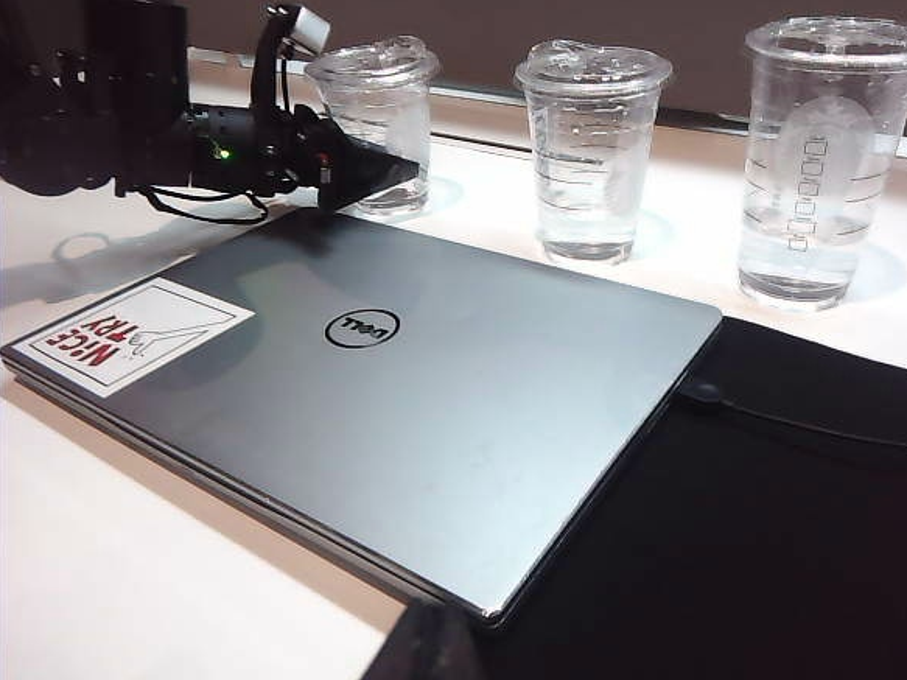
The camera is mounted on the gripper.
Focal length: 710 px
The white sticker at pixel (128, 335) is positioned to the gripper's left.
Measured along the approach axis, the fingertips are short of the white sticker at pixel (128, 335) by 263 millimeters.
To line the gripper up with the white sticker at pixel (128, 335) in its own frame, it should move 197 millimeters to the left and 108 millimeters down.
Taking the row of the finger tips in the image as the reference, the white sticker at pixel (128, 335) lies above it.
